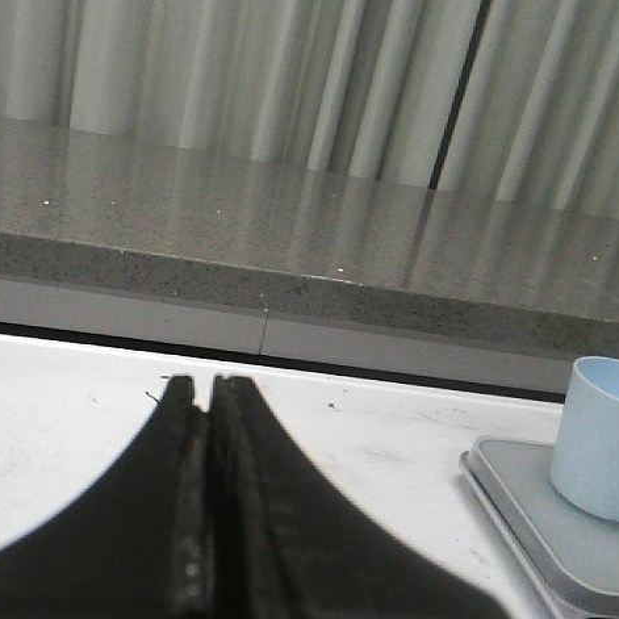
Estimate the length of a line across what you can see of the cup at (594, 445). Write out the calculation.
Physical size ~ 10.0 cm
Edge pixels: (594, 356), (594, 514)
Size in the image = 514 - 356 = 158 px
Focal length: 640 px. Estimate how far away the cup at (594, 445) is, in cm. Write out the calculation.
Depth = focal length * physical size / size in the image = 640 * 10.0 / 158 = 40.5 cm
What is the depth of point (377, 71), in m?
1.159
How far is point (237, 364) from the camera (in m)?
0.604
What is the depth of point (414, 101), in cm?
118.3
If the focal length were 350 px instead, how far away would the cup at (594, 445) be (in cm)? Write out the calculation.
Depth = focal length * physical size / size in the image = 350 * 10.0 / 158 = 22.2 cm
